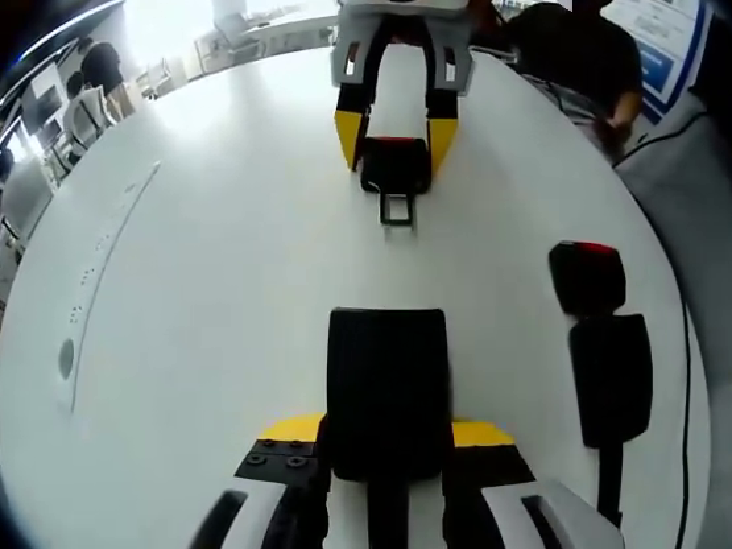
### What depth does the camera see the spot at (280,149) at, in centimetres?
24.0 cm.

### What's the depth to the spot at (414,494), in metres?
0.103 m.

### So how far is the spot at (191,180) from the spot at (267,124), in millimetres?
105 mm.

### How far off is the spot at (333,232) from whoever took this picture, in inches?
7.2 in.

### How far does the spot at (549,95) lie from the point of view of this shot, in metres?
0.615 m.

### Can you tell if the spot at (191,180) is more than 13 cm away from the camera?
Yes.

